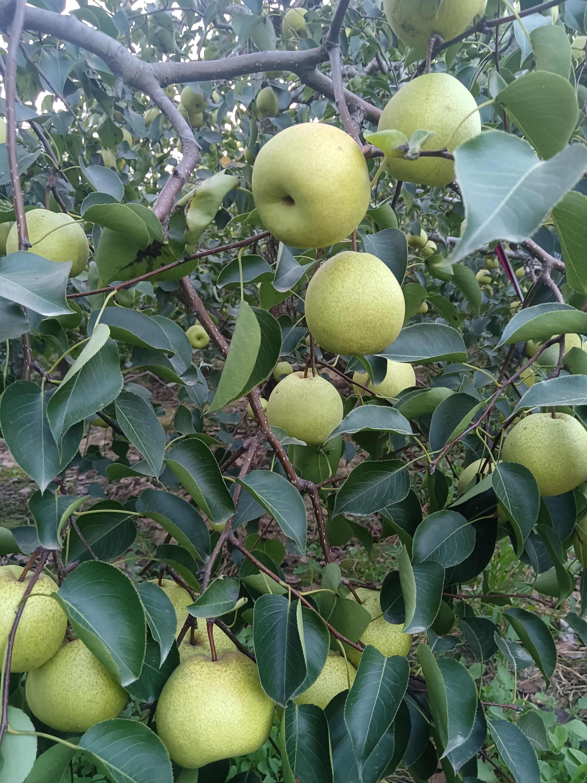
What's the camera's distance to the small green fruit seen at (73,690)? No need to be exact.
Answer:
Approx. 44 cm.
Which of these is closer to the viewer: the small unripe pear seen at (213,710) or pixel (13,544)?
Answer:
The small unripe pear seen at (213,710).
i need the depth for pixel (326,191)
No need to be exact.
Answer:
Approx. 41 cm.
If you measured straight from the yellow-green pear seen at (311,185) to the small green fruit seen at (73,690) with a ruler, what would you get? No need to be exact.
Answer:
Approx. 37 cm.
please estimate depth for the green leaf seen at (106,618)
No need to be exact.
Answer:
Approx. 41 cm.
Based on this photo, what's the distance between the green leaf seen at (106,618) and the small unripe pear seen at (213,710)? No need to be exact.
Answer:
Approx. 10 cm.
